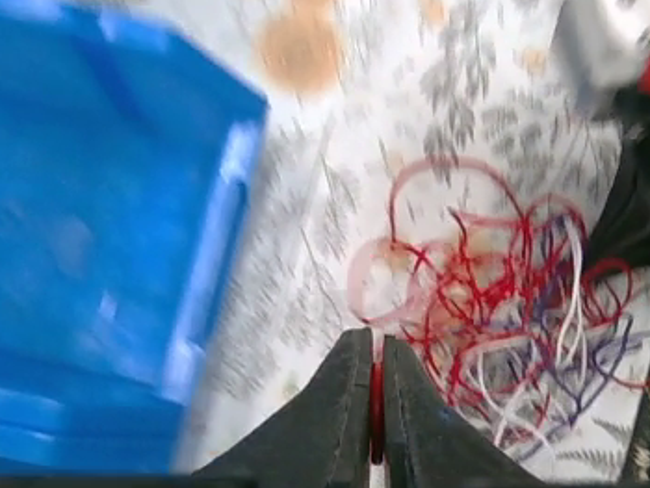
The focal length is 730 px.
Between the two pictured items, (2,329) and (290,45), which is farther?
(290,45)

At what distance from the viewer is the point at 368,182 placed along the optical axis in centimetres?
38.5

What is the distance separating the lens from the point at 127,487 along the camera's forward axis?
34 millimetres

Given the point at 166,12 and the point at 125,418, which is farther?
the point at 166,12

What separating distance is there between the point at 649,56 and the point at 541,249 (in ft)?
0.587

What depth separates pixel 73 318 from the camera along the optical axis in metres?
0.364

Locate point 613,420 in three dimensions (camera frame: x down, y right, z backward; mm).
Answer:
(94, 155, -375)

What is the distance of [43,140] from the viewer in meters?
0.376

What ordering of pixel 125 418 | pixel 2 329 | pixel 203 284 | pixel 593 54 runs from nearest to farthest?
pixel 593 54 → pixel 125 418 → pixel 203 284 → pixel 2 329

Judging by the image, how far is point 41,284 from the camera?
0.366 metres

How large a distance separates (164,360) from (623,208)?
23.1 cm

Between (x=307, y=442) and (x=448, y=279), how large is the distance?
300 mm

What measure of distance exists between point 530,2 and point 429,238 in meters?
0.148

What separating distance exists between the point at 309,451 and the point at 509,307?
312 mm

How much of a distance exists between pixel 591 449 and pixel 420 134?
0.191 metres

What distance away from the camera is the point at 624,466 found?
37.8 cm

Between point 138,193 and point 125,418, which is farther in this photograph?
point 138,193

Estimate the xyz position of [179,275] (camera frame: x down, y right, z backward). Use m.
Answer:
(0.016, -0.072, -0.371)

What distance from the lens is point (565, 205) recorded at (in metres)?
0.391

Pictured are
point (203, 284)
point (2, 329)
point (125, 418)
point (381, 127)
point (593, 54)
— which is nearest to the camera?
point (593, 54)

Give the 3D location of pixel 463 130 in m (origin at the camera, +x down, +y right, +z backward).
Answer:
(-0.061, 0.075, -0.393)

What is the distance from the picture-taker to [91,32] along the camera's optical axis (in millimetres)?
273

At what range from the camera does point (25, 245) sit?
36.8cm
